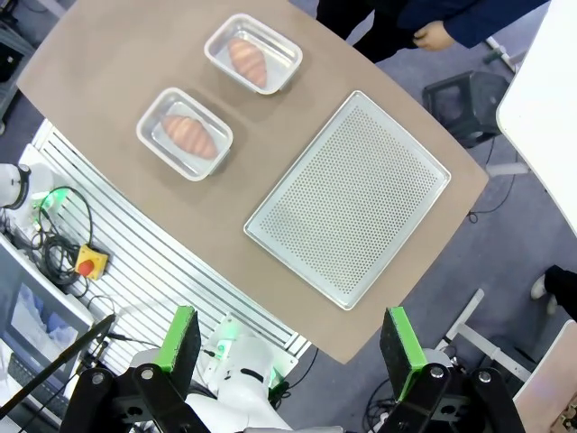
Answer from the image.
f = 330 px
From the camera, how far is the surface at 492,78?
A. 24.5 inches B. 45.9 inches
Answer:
B
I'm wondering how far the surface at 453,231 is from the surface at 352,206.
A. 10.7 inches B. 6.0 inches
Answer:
A
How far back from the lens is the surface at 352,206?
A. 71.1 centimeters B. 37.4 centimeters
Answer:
A
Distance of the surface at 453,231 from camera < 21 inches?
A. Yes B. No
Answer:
B
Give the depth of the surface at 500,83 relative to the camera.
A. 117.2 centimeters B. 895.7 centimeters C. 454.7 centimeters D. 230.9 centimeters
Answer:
A
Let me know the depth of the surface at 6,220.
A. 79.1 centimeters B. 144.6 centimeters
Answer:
A
